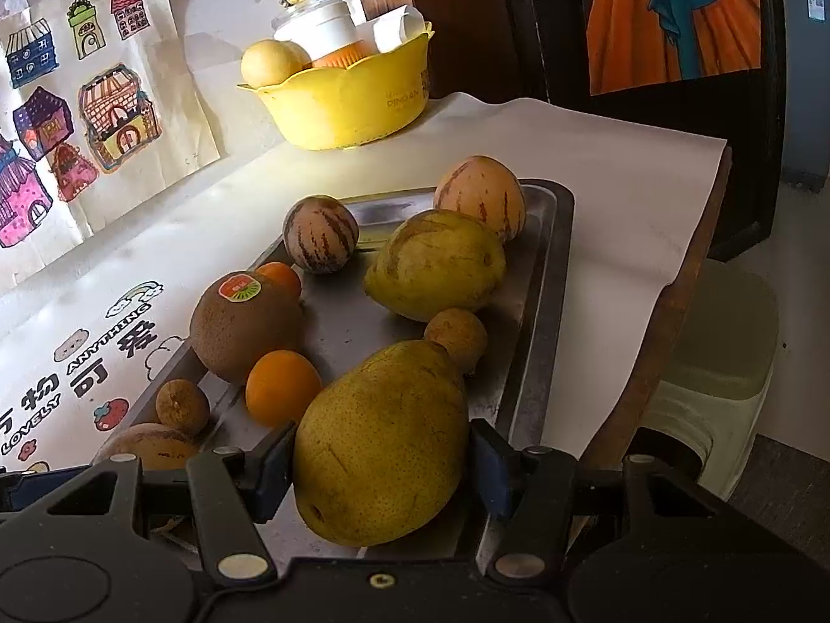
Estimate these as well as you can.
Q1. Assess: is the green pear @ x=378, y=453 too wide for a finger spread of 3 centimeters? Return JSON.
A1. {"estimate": true}

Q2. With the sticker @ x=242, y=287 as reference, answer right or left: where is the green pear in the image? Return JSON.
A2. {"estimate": "right"}

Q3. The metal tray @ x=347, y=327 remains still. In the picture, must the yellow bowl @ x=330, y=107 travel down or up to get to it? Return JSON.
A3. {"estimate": "down"}

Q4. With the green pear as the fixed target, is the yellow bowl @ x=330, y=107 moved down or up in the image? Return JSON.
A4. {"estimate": "down"}

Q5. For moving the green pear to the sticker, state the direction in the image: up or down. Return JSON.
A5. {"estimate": "up"}

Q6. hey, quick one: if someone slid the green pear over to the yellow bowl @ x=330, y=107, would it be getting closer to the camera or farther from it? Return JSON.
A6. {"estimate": "farther"}

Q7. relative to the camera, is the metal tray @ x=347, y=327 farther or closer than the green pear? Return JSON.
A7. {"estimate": "farther"}

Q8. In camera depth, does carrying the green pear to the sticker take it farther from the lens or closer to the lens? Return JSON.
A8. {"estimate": "farther"}

